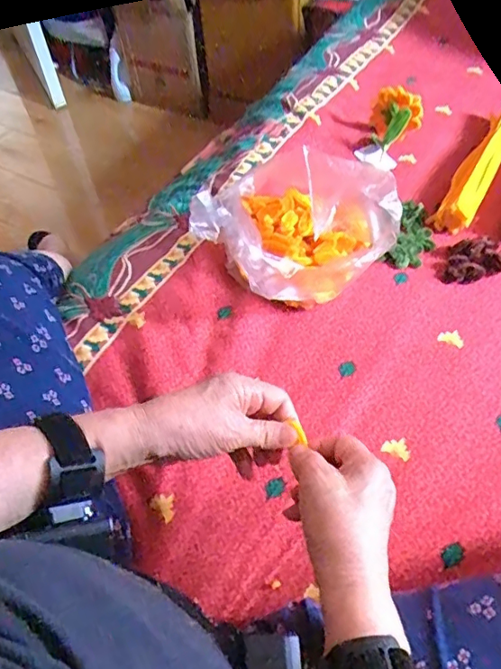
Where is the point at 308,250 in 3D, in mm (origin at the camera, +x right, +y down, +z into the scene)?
(70, -102, 639)

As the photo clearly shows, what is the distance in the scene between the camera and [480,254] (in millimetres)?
643

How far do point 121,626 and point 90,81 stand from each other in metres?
1.707

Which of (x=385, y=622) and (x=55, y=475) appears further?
(x=55, y=475)

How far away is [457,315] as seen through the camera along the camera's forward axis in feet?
1.983

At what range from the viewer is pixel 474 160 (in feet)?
2.363

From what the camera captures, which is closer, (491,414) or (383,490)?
(383,490)

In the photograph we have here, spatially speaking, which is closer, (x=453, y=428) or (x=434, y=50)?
(x=453, y=428)

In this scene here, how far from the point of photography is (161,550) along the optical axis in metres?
0.470

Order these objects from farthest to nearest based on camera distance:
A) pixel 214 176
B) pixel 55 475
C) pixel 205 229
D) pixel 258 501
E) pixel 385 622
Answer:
pixel 214 176
pixel 205 229
pixel 258 501
pixel 55 475
pixel 385 622

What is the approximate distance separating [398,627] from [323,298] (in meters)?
0.384

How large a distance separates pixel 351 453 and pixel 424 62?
32.76 inches

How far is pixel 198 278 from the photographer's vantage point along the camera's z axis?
2.142 ft

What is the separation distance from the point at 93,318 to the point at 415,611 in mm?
456

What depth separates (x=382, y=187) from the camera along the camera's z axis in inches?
22.20

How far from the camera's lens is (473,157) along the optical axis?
0.726m

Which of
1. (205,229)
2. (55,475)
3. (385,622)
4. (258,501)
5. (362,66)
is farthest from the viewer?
(362,66)

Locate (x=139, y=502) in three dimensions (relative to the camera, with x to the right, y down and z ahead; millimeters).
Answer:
(-103, 156, 491)

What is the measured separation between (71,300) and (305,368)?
30.4 centimetres

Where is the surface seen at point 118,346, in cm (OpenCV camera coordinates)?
(-14.9, 1.4, 60.0)

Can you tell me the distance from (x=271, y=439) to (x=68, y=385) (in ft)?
0.803

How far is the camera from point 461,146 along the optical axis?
2.623ft

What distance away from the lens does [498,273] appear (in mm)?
627
